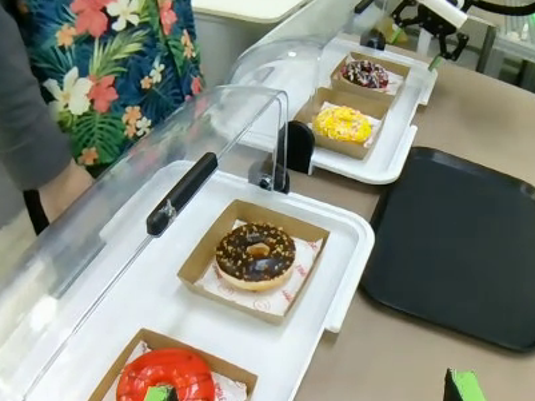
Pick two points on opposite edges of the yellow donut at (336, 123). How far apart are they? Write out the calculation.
Real size ≈ 8.9 cm
Edges: (316, 118), (371, 129)
Size in the image = sqrt((371 - 316)^2 + (129 - 118)^2) = 56 px
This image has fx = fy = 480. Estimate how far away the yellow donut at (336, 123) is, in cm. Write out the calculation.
Distance from the camera = focal length * real size / size in the image = 480 * 8.9 / 56 = 76.3 cm
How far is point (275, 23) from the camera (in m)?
1.197
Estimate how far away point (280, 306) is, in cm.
53.3
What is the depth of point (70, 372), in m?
0.457
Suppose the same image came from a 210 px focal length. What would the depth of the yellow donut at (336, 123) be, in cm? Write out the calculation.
Distance from the camera = focal length * real size / size in the image = 210 * 8.9 / 56 = 33.4 cm
